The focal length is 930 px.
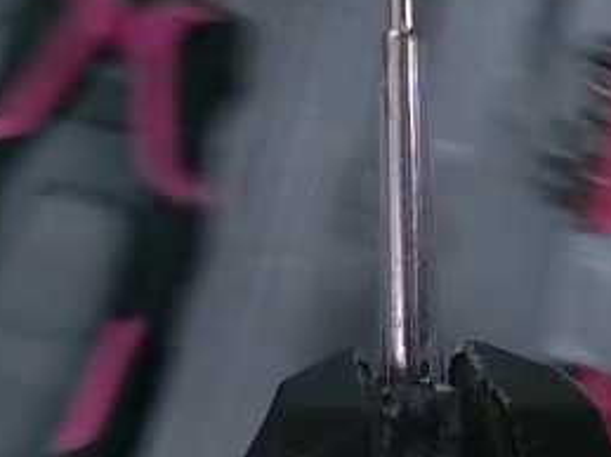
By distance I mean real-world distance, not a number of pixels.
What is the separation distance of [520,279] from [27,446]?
0.105 meters

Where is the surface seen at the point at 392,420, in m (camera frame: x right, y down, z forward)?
(0.009, 0.020, 0.092)

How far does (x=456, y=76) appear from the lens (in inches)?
8.16

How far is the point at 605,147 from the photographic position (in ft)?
0.676

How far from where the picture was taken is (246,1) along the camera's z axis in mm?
204

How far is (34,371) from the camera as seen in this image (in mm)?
179

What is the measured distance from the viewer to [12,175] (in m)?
0.192

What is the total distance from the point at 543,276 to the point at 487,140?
0.108ft

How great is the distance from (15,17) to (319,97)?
66 millimetres

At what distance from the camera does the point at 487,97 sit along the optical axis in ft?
0.681

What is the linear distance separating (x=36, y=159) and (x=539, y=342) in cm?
11.0

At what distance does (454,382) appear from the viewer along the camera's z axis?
9.6 centimetres

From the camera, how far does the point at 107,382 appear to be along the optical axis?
178 millimetres

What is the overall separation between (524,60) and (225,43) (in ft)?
0.223

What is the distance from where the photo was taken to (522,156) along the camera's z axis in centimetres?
20.4

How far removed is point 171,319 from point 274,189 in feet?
0.110

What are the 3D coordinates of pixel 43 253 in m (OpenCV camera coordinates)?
(-0.053, 0.005, 0.187)

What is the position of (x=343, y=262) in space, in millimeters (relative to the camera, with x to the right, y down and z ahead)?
(8, 7, 192)
